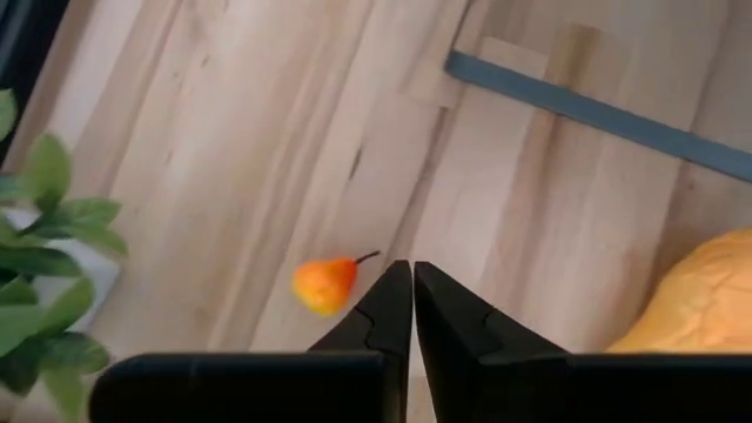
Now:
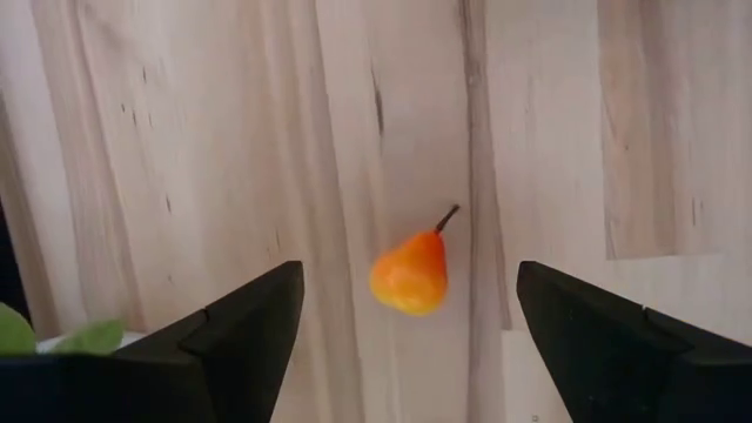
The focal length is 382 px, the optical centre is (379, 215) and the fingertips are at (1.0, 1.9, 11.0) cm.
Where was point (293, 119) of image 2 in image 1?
[293, 143]
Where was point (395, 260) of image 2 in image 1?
[319, 267]
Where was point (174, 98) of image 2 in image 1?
[217, 87]
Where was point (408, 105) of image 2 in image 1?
[374, 172]
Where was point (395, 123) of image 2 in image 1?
[361, 179]
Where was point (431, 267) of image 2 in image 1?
[342, 283]
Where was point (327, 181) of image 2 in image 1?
[296, 194]
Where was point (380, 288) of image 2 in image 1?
[297, 282]
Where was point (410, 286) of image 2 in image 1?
[321, 288]
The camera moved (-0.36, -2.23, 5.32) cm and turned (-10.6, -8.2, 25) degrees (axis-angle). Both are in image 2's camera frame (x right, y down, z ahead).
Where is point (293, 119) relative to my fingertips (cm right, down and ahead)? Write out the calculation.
In image 1: (293, 143)
Lens distortion: small
With the camera's turn undone = (293, 143) rotated by (10.6, 8.2, -25) degrees = (307, 105)
Disparity in x = 307 - 293 = 14 px
Pixels from centre = 307 - 379 = -72 px
Depth = (focal length × move right - pixels from centre × move ahead) / disparity = (382 × (-0.36) - (-72) × 5.32) / 14 = (-137.52 - (-383.04)) / 14 = 245.52 / 14 = 17.5 cm
Right of the camera = (x - centre x) × depth / focal length = (293 - 379) × 17.5 / 382 = -3.9 cm
Down from the camera = (y - centre y) × depth / focal length = (119 - 215) × 17.5 / 382 = -4.4 cm
From the fingertips = (right, down, depth) - fingertips = (-3.9, -4.4, 17.5) - (1.0, 1.9, 11.0) = (-4.9, -6.3, 6.5) cm
If I closed now, would that point be between the fingertips? no
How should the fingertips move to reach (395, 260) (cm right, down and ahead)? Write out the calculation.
In image 1: (319, 267)
Lens distortion: small
With the camera's turn undone = (319, 267) rotated by (10.6, 8.2, -25) degrees = (385, 206)
Disparity in y = 206 - 260 = -54 px
Pixels from centre = 206 - 215 = -9 px
Depth = (focal length × move down - pixels from centre × move ahead) / disparity = (382 × (-2.23) - (-9) × 5.32) / (-54) = (-851.86 - (-47.88)) / (-54) = -803.98 / (-54) = 14.9 cm
Right of the camera = (x - centre x) × depth / focal length = (395 - 379) × 14.9 / 382 = 0.6 cm
Down from the camera = (y - centre y) × depth / focal length = (260 - 215) × 14.9 / 382 = 1.8 cm
From the fingertips = (right, down, depth) - fingertips = (0.6, 1.8, 14.9) - (1.0, 1.9, 11.0) = (-0.4, -0.1, 3.9) cm
If I closed now, would that point be between the fingertips? no
